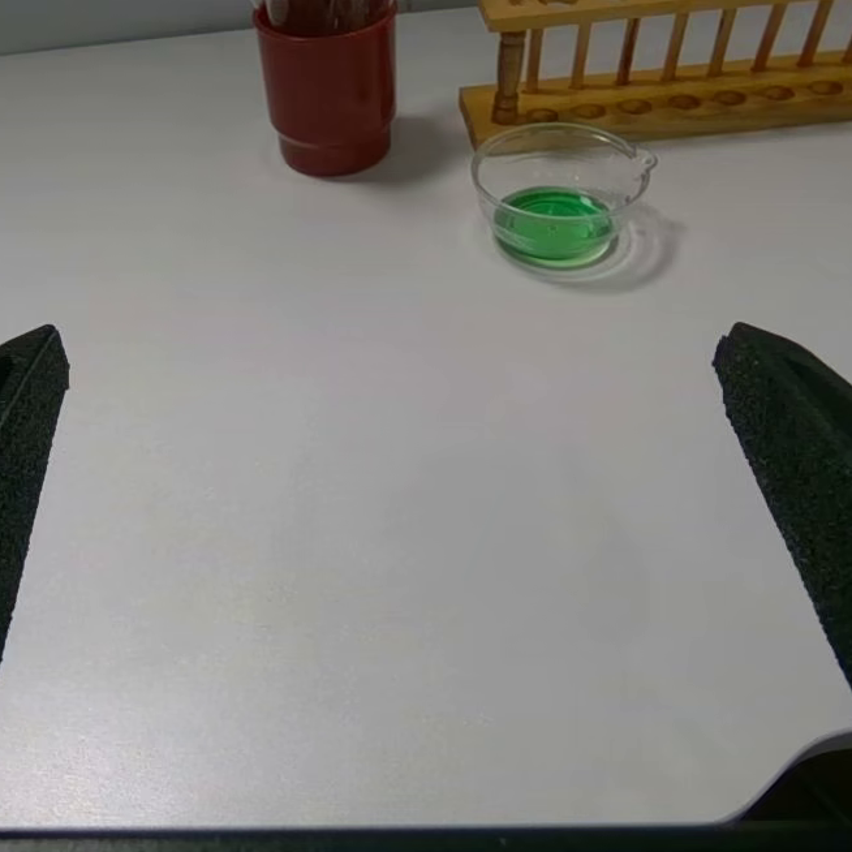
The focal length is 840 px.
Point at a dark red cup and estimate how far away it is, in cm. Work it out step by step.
Position in the image: (330, 72)
Opposite edges: (263, 78), (394, 78)
Apparent span = 394 - 263 = 131 px
Physical span ≈ 7.3 cm
Distance = focal length × physical span / apparent span = 840 × 7.3 / 131 = 46.8 cm
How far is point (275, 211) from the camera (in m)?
0.480
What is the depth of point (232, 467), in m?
0.358
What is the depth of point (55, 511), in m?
0.349
